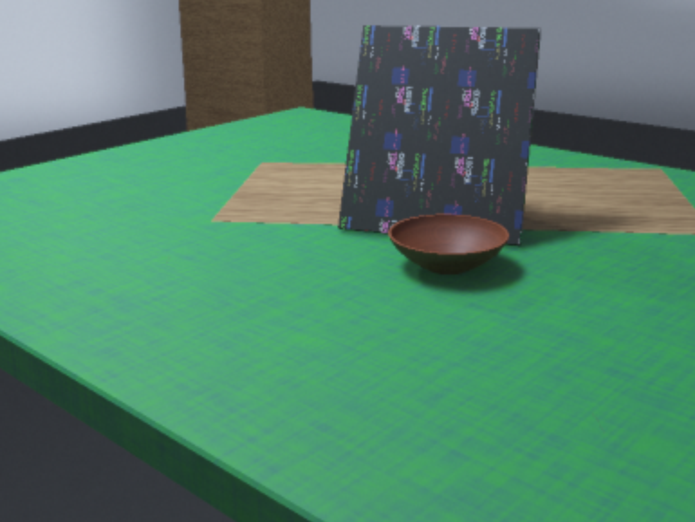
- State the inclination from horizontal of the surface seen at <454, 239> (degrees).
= 39
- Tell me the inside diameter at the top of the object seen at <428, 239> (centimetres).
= 8
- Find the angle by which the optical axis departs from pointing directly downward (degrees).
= 69
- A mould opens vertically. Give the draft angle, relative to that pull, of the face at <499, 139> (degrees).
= 26
